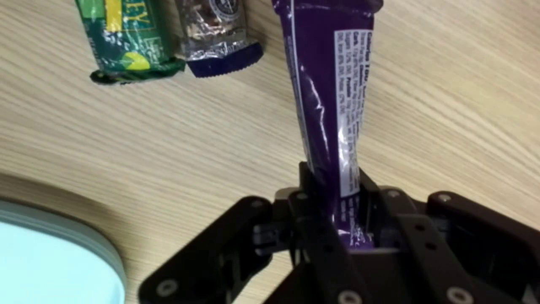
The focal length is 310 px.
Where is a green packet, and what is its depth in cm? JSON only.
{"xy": [124, 23], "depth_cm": 15.1}
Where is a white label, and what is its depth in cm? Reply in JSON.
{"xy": [351, 39], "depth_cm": 11.1}
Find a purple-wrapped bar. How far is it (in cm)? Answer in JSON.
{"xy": [327, 25], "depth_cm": 10.9}
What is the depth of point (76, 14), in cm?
17.4
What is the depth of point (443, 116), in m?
0.216
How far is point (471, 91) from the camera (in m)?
0.207
